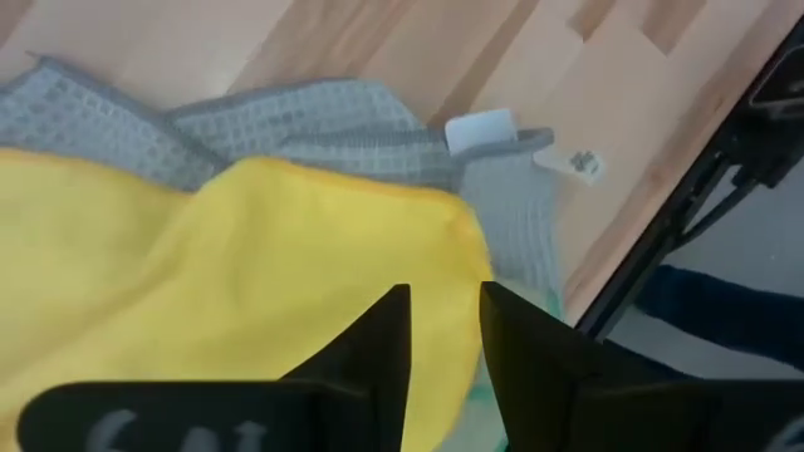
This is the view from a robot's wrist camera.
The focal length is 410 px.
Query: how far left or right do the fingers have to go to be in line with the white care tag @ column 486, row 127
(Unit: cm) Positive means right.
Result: +3.0
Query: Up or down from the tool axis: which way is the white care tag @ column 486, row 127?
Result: up
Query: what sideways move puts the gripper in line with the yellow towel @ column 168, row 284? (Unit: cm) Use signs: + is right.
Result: -9.7
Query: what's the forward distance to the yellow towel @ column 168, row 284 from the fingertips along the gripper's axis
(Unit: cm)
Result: 3.6
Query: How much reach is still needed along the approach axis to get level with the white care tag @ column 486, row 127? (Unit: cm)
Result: 11.4
